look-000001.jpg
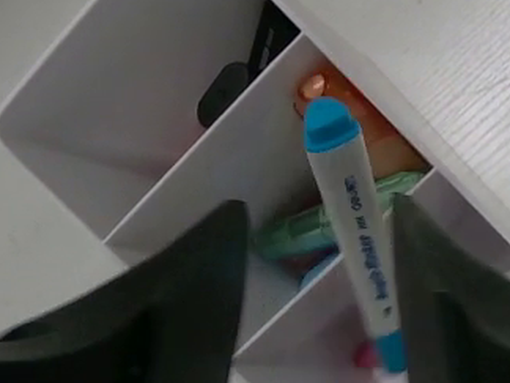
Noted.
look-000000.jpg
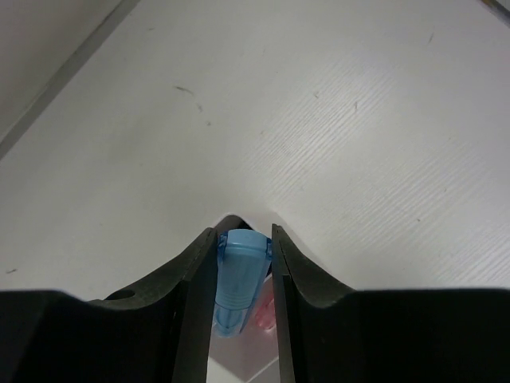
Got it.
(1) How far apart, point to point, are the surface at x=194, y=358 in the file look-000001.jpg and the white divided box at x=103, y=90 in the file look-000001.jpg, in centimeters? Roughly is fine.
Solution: 14
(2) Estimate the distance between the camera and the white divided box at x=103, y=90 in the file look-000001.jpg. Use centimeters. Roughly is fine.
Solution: 22
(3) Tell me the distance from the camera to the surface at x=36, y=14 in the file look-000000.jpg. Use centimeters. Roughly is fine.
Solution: 33
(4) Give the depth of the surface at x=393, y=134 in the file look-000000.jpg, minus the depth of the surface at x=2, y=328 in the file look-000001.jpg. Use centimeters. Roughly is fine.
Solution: -9
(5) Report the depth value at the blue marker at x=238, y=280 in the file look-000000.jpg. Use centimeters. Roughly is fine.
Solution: 15
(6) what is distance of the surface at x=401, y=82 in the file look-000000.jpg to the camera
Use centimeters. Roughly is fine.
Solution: 30
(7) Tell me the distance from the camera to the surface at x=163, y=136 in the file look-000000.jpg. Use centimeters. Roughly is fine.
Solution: 35
